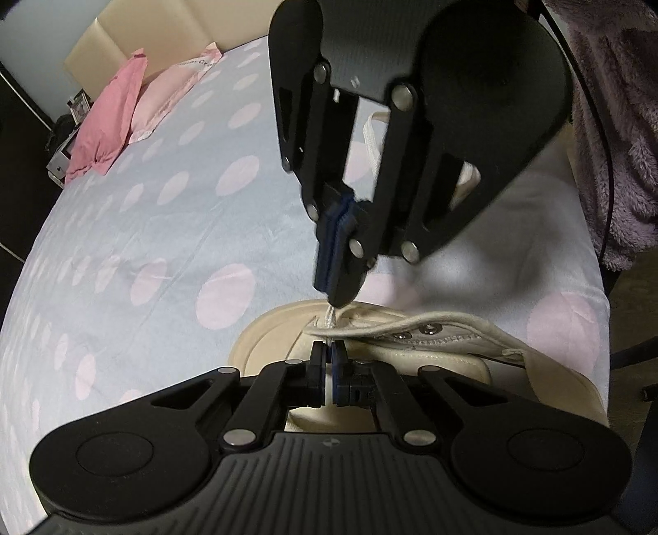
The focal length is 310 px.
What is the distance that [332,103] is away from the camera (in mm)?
97

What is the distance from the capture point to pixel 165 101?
2.439 feet

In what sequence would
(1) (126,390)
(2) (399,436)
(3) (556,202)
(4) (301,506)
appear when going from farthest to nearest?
(1) (126,390) > (3) (556,202) > (2) (399,436) > (4) (301,506)

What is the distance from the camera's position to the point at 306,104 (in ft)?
0.353

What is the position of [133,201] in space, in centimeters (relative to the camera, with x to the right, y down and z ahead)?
(-39.3, -15.0, 51.1)

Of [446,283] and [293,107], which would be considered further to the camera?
[446,283]

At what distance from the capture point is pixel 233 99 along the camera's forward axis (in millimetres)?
554

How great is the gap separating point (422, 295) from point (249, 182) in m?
0.264

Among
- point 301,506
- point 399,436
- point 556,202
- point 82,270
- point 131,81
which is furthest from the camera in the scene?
point 131,81

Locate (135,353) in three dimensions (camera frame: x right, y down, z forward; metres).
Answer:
(-0.233, 0.092, 0.309)

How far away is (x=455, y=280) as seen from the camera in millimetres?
226

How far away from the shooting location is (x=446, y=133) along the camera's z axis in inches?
2.75

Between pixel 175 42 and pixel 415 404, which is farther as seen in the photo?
pixel 175 42

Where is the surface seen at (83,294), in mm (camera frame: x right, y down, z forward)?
(-454, 33, 432)

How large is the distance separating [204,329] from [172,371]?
0.057 m

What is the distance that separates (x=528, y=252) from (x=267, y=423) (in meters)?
0.232

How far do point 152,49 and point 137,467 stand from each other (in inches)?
55.16

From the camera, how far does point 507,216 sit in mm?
233

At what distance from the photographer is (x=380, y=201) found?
0.094 metres

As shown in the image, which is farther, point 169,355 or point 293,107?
point 169,355

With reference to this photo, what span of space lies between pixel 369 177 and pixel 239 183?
0.587 ft

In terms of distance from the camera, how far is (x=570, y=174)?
8.92 inches

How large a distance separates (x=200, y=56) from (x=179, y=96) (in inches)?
9.89
